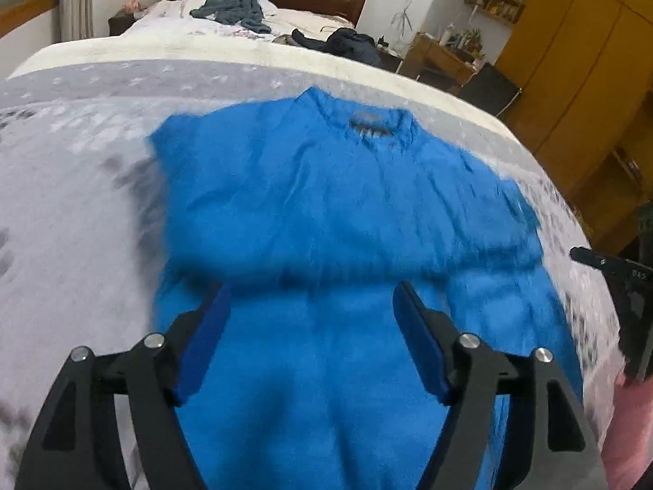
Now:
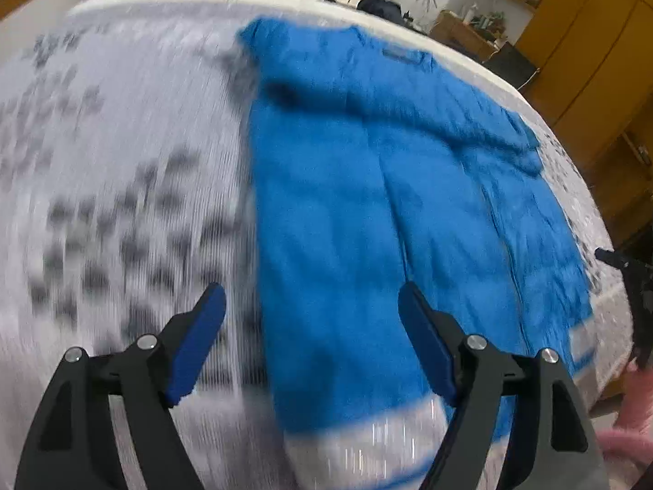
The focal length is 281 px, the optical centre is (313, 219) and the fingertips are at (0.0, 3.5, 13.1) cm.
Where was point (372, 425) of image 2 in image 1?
out of view
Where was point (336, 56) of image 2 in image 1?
[274, 176]
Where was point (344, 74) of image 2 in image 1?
[282, 216]
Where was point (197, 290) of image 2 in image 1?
out of view
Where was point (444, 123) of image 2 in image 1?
[427, 260]
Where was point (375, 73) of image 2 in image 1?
[333, 184]
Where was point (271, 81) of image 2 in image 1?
[174, 262]
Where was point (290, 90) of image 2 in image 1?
[200, 274]
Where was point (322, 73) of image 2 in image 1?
[246, 231]
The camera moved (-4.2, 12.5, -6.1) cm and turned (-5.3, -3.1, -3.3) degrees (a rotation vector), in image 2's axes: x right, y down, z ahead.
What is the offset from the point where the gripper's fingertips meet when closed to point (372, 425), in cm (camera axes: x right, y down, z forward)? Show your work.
Match in image 1: out of view, so can't triangulate
Depth ≈ 11.7 cm
Right of the camera ≈ 3.1 cm
Down from the camera ≈ 10.9 cm
From the fingertips = (right, down, depth) − fingertips = (3.1, 10.9, 11.7) − (0.0, 3.5, 13.1) = (3.1, 7.4, -1.4) cm
Would the fingertips close on that exact spot? no
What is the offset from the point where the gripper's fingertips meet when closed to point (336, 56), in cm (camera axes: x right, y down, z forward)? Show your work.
Match in image 1: (274, 176)
Lens distortion: too large to triangulate
Depth ≈ 26.8 cm
Right of the camera ≈ 2.5 cm
Down from the camera ≈ -17.6 cm
From the fingertips = (right, down, depth) − fingertips = (2.5, -17.6, 26.8) − (0.0, 3.5, 13.1) = (2.5, -21.1, 13.7) cm
Would the fingertips close on that exact spot? no
